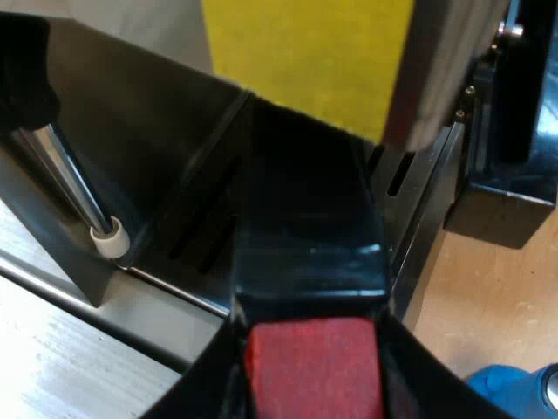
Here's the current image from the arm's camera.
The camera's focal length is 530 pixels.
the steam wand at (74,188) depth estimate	18.2 cm
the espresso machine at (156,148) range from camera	23.4 cm
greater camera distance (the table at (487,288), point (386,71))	the table at (487,288)
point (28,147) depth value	16.1 cm
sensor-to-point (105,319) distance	23.9 cm
